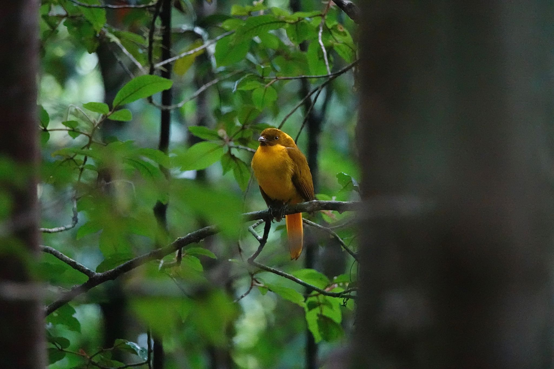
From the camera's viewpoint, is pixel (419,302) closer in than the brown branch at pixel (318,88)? Yes
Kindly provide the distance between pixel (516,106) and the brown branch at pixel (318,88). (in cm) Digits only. 60.5
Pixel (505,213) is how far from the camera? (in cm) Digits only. 69.7
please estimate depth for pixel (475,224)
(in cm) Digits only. 69.8
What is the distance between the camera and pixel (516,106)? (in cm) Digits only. 70.2
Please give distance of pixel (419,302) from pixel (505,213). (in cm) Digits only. 10.4
